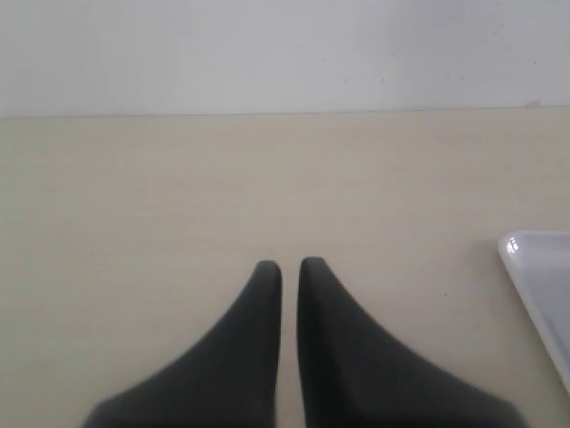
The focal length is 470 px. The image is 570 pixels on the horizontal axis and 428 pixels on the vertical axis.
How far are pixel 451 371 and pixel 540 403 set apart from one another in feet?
0.171

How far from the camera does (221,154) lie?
0.567m

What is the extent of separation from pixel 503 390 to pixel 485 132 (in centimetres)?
38.6

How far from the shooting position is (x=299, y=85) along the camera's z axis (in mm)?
642

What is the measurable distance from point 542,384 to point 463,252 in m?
0.128

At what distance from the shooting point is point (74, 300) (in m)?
0.374

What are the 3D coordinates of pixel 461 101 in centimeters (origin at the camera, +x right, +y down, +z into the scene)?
(24.9, -15.9, 65.2)

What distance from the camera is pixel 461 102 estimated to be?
2.147ft

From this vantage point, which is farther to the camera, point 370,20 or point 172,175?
point 370,20

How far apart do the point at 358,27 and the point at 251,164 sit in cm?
23.3

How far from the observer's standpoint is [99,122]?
655 mm

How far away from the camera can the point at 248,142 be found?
23.28 inches

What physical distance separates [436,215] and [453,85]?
27.5 centimetres

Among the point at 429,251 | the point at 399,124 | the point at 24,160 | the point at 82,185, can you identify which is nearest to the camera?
the point at 429,251

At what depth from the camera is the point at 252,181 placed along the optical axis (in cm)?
51.2

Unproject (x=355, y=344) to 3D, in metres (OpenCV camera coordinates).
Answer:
(0.011, 0.021, 0.077)

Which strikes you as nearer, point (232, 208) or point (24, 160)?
point (232, 208)

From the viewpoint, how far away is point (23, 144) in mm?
605

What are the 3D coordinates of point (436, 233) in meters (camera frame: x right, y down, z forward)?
(0.138, 0.018, 0.427)

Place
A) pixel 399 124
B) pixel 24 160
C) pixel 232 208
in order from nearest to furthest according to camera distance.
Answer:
pixel 232 208 < pixel 24 160 < pixel 399 124

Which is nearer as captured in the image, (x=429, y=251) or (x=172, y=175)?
(x=429, y=251)

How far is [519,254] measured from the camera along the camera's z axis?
1.295 ft

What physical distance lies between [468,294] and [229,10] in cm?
44.2
